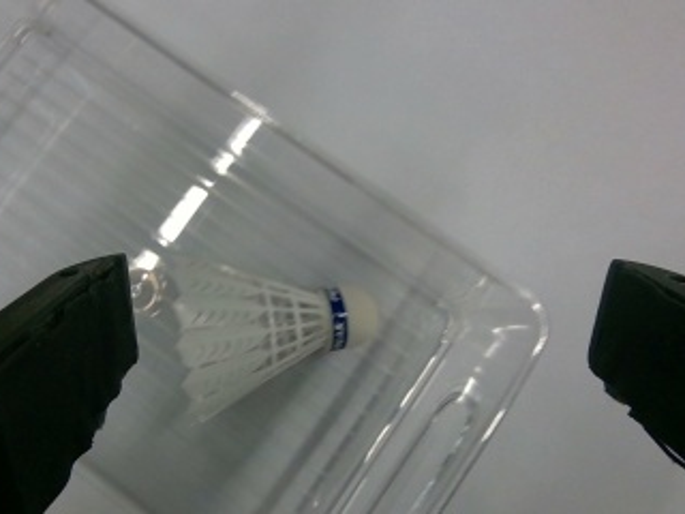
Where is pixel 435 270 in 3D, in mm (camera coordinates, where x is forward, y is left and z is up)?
(213, -42, -6)

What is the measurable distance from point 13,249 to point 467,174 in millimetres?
210

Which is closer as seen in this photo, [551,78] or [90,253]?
[90,253]

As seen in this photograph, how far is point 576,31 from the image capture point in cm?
23.2

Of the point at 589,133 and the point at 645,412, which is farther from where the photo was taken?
the point at 589,133

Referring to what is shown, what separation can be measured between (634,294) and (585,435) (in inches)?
6.24

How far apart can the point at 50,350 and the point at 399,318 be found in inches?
6.34

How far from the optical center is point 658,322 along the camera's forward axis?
0.077 meters

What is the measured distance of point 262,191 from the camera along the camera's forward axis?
0.212 meters

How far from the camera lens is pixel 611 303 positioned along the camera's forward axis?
0.281 ft

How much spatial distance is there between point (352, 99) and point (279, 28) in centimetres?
4.9

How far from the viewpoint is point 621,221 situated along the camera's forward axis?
22.2 cm

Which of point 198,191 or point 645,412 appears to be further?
point 198,191

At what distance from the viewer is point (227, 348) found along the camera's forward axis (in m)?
0.176

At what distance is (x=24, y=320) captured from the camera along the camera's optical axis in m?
0.064

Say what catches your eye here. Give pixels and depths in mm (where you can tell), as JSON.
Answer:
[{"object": "tray", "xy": [508, 311], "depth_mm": 213}, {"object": "shuttlecock", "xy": [266, 328]}]

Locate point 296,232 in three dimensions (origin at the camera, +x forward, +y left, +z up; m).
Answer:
(0.210, 0.021, 0.011)

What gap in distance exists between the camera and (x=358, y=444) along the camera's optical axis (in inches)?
7.92
